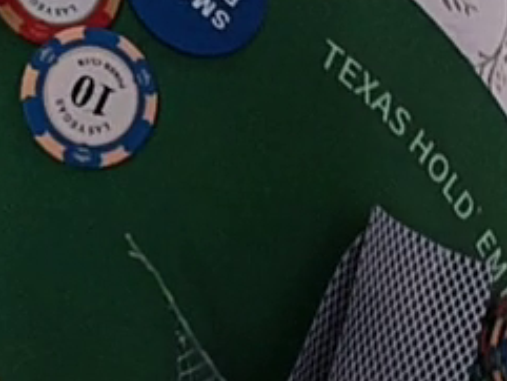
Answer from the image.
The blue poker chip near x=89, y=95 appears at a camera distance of 0.191 m.
